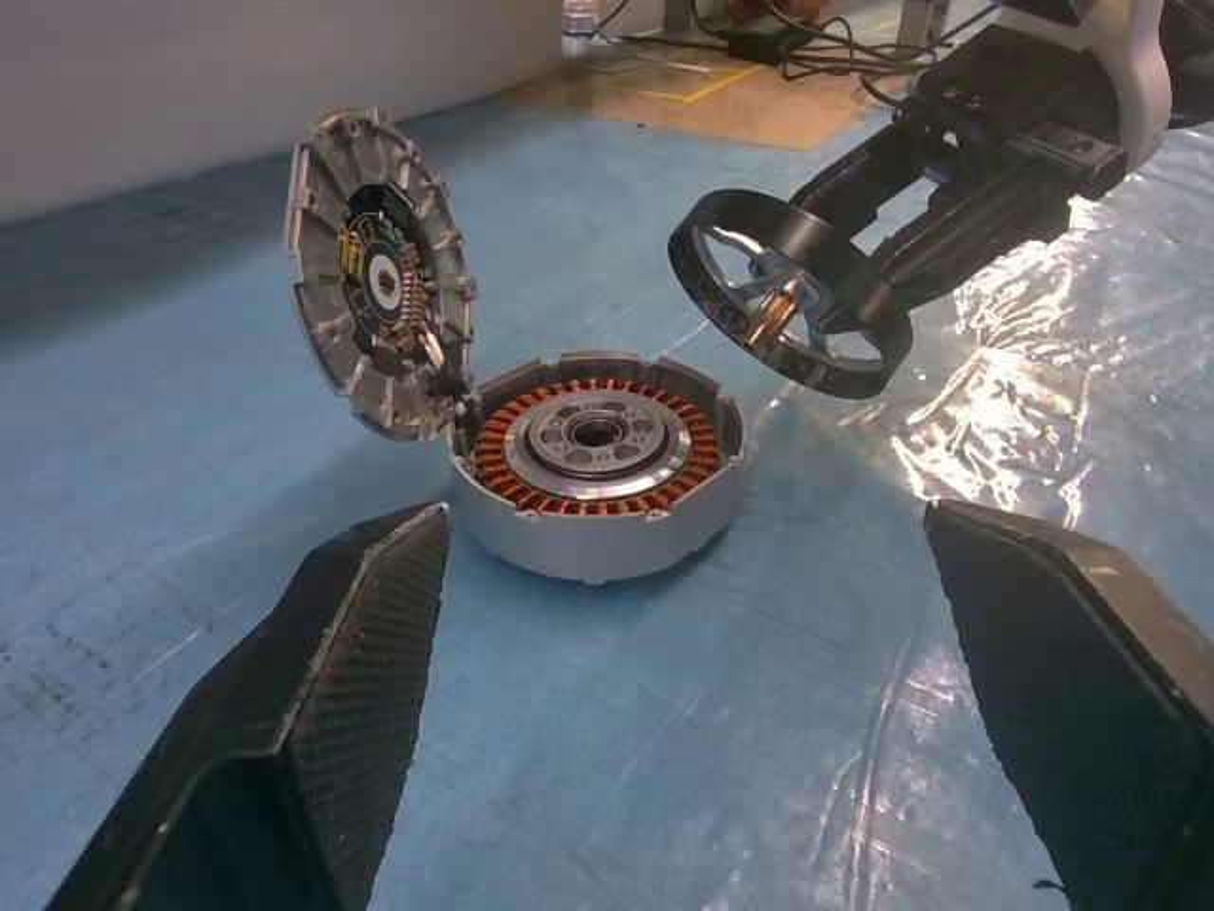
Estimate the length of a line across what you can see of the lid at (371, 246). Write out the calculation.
True size ≈ 8.9 cm
Edge pixels: (333, 115), (427, 437)
Apparent size = sqrt((427 - 333)^2 + (437 - 115)^2) = 335 px
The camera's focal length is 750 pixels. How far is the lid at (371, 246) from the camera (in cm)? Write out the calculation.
Distance = focal length * true size / apparent size = 750 * 8.9 / 335 = 19.9 cm
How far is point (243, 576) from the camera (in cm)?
22.8
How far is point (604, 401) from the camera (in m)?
0.252
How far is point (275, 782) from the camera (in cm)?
6.0
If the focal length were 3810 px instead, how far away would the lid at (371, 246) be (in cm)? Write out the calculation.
Distance = focal length * true size / apparent size = 3810 * 8.9 / 335 = 101.2 cm
